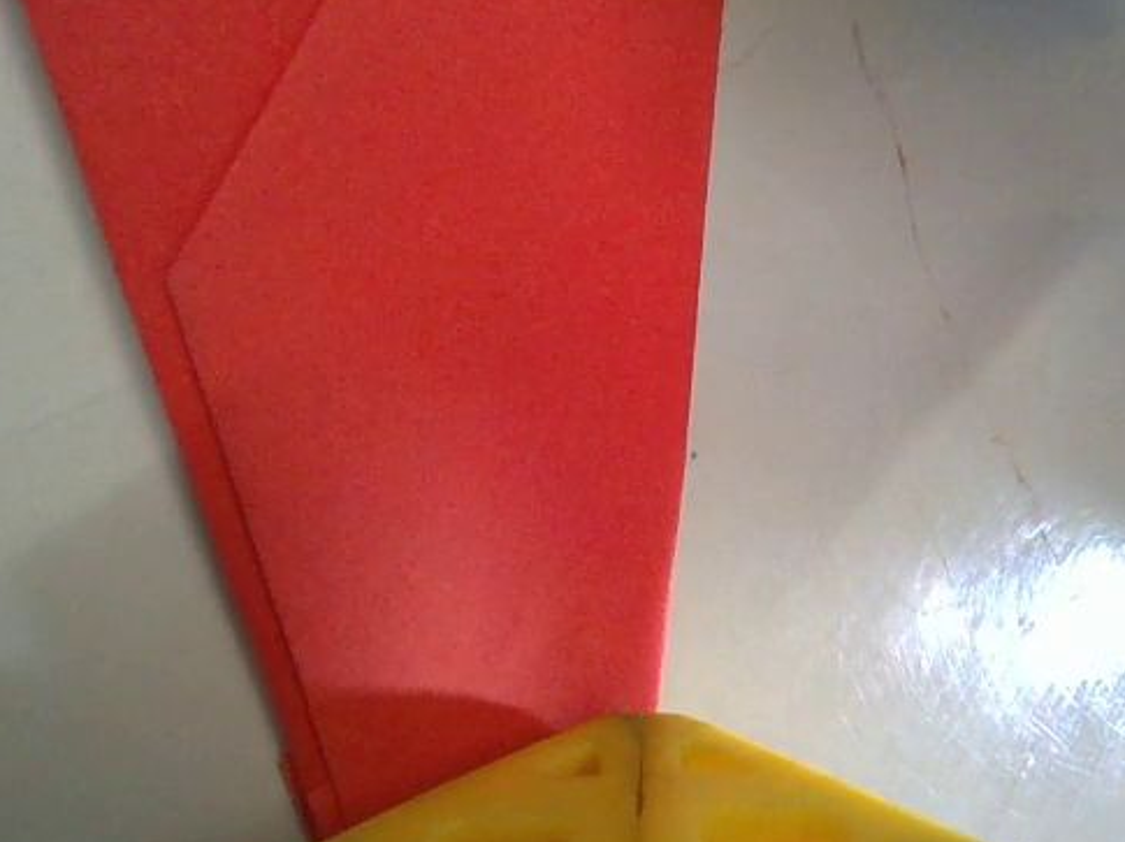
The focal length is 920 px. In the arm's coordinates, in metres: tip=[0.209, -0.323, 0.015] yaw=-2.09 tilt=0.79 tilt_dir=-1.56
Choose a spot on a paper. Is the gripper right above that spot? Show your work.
Paper: pixel (462, 335)
Where the gripper would land: (619, 754)
Error right in the image ≈ -0.018 m
Error up in the image ≈ 0.044 m
Image right, in the arm's axes = (cos(yaw), sin(yaw)) = (cos(-2.09), sin(-2.09)) = (-0.496, -0.868)
Image up, in the arm's axes = (-sin(yaw), cos(yaw)) = (0.868, -0.496)
Move = error right × image right + error up × image up = -0.018 × (-0.496, -0.868) + 0.044 × (0.868, -0.496) = (0.047, -0.006) m
Goal = tip + move = (0.209, -0.323) + (0.047, -0.006) = (0.256, -0.329) m
Length of the move = √(0.047² + (-0.006)²) = 0.047 m
Lined up (within 0.02 m)? 0.047 ≥ 0.02, so no
